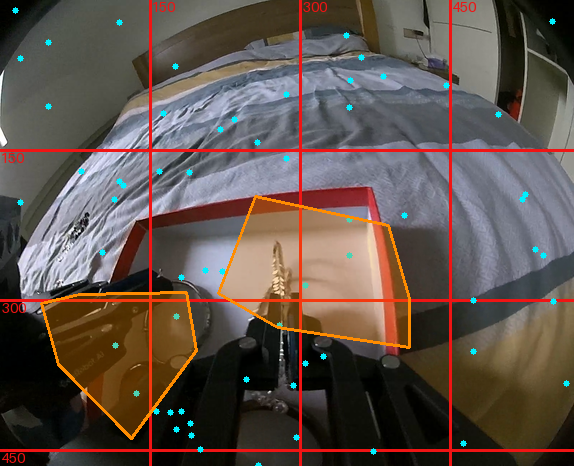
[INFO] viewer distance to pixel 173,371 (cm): 5.9
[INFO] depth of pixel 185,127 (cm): 43.7
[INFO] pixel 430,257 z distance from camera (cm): 12.7
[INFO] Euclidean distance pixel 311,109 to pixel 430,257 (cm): 29.7
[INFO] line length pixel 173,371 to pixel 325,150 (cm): 22.9
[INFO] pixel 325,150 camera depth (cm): 21.9
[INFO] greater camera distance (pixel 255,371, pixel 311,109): pixel 311,109
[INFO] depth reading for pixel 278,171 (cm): 21.6
